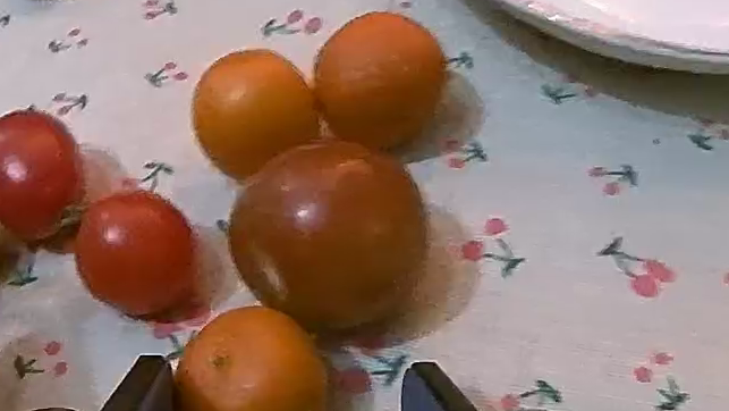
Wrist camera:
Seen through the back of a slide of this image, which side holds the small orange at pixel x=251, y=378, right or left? right
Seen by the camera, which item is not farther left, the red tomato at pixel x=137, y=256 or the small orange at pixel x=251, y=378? the small orange
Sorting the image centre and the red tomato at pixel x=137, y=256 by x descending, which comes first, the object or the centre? the centre
